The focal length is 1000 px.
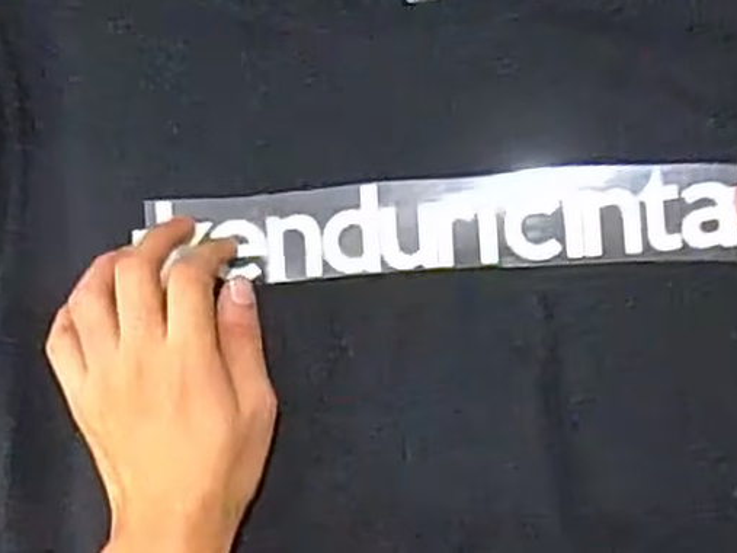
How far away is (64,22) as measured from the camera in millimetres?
528

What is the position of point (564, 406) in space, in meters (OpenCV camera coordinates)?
(0.098, 0.065, 0.497)

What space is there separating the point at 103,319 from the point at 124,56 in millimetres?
150

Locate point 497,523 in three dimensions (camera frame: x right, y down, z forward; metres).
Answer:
(0.065, 0.123, 0.499)

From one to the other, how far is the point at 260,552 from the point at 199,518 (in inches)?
2.72

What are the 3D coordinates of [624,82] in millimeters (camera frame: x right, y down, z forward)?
(137, -104, 533)

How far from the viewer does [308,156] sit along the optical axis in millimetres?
538

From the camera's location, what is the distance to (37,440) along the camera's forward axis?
0.517 m

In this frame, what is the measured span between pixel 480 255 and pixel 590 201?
0.200 ft

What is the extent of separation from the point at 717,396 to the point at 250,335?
231mm

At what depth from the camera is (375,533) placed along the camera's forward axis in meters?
0.513

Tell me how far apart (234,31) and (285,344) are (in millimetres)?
169

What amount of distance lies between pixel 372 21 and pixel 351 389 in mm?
195

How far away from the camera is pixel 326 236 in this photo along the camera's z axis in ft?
1.671

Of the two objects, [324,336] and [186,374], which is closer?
[186,374]

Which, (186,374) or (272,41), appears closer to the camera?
(186,374)

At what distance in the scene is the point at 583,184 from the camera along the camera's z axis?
49.7cm

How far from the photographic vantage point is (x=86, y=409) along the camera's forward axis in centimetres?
47.6

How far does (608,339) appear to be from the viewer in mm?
498

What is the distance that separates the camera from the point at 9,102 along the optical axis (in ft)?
1.719

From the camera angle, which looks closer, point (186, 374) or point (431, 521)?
point (186, 374)
